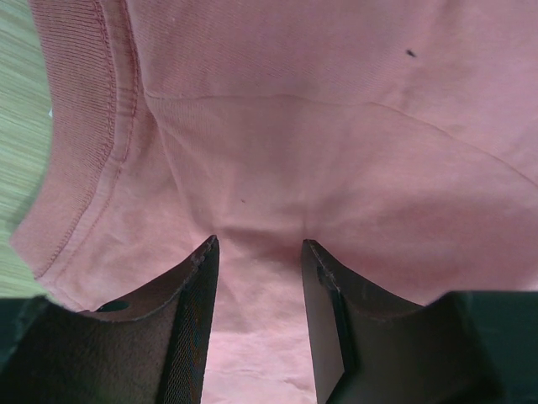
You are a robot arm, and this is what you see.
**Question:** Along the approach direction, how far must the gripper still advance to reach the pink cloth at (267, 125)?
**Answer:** about 0.9 in

